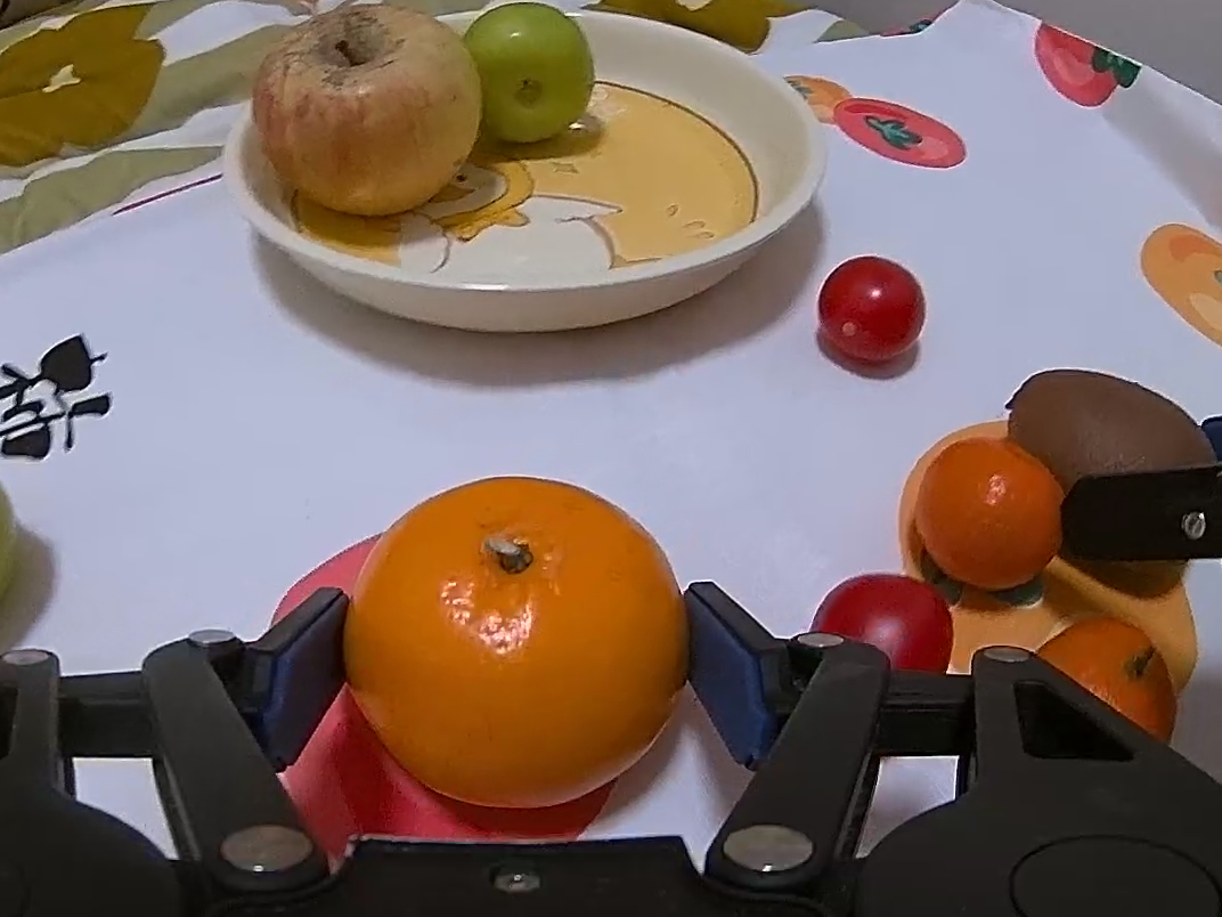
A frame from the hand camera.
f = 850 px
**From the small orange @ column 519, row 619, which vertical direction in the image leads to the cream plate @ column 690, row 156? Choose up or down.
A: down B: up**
B

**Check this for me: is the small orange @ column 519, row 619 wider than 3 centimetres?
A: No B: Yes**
B

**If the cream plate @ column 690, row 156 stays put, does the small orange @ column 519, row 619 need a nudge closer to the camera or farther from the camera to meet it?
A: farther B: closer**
A

